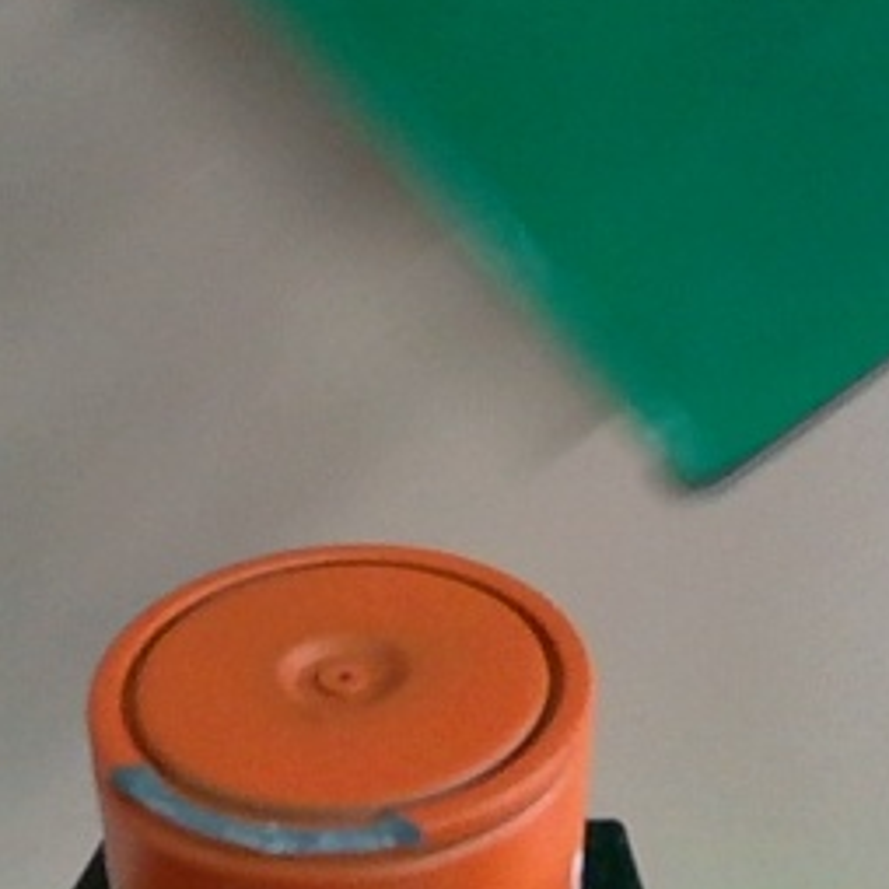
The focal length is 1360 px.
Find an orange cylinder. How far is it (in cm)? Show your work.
Position in the image: (337, 733)
Edges: (110, 876), (575, 876)
Size in the image = 575 - 110 = 465 px
Actual size ~ 3.9 cm
Depth = focal length * actual size / size in the image = 1360 * 3.9 / 465 = 11.4 cm
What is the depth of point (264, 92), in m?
0.294
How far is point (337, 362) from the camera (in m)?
0.331
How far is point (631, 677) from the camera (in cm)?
40.9
